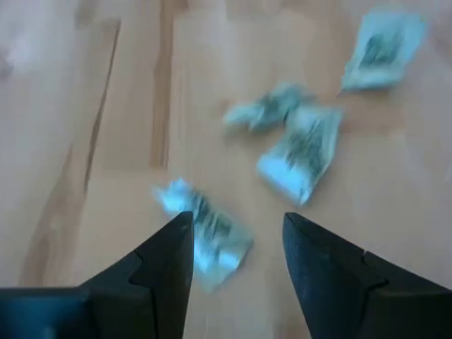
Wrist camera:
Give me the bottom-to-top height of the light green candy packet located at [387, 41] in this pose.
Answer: I'd say 2.8 centimeters.
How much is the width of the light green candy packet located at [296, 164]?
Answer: That'd be about 2.8 centimeters.
